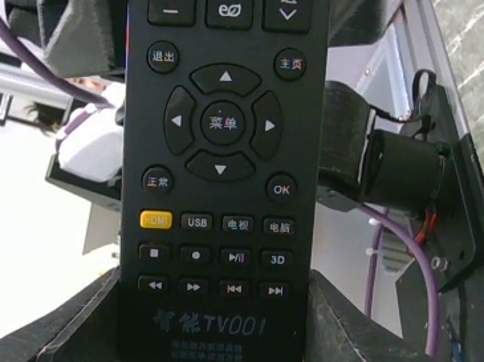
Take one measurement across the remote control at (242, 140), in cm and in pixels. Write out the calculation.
True span ≈ 4.5 cm
Edge pixels: (124, 136), (318, 144)
Span in the image = √((318 − 124)² + (144 − 136)²) = 194 px
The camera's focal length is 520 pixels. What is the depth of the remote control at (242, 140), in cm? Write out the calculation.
Depth = focal length × true span ÷ span in the image = 520 × 4.5 ÷ 194 = 12.1 cm
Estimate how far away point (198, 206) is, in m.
0.123
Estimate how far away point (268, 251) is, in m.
0.123
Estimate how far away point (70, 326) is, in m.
0.097
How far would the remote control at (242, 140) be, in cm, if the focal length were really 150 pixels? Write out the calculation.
Depth = focal length × true span ÷ span in the image = 150 × 4.5 ÷ 194 = 3.5 cm
